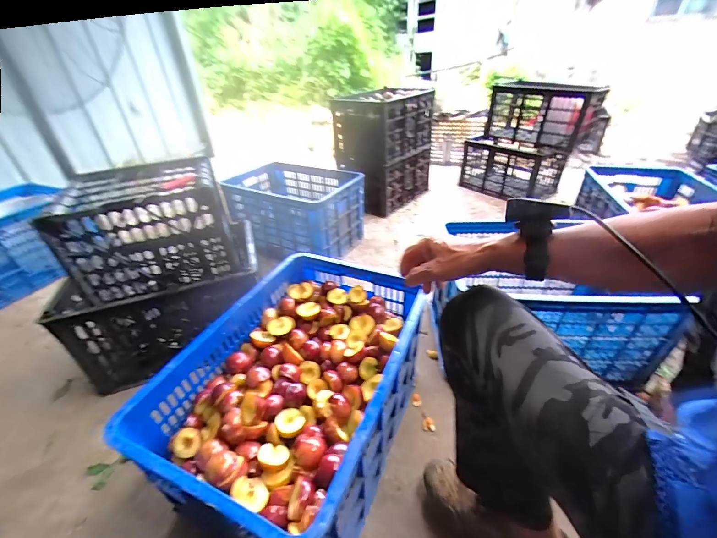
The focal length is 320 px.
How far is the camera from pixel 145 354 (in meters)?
0.884

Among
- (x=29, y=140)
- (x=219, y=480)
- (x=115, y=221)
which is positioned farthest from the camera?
(x=29, y=140)

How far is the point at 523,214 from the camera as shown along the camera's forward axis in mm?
396

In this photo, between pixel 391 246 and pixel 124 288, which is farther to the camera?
pixel 391 246

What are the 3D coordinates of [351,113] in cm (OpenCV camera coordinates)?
(-3.4, -75.0, 155.5)

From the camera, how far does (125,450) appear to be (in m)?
0.454

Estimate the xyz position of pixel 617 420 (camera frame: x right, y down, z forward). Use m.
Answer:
(0.272, 0.160, 0.339)

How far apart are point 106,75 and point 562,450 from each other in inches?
100.44

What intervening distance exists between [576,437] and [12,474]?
109.8 cm

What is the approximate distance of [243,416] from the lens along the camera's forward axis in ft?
1.848

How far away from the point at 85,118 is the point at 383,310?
6.870ft

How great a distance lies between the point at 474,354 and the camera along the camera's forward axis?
1.381 feet

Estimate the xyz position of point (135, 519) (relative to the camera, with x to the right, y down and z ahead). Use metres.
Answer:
(-0.451, 0.507, 0.652)

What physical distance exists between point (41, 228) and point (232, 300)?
41.4cm

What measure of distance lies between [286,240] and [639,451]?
1256 millimetres

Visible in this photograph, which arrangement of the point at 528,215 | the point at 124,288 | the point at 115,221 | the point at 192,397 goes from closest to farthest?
the point at 528,215, the point at 192,397, the point at 115,221, the point at 124,288

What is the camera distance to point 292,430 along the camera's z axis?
0.569 metres

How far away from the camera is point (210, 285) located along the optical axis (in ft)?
2.790

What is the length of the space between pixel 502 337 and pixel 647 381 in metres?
0.744

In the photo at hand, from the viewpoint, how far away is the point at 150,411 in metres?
0.540

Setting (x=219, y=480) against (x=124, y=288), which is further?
(x=124, y=288)

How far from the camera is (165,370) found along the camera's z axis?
0.562 meters
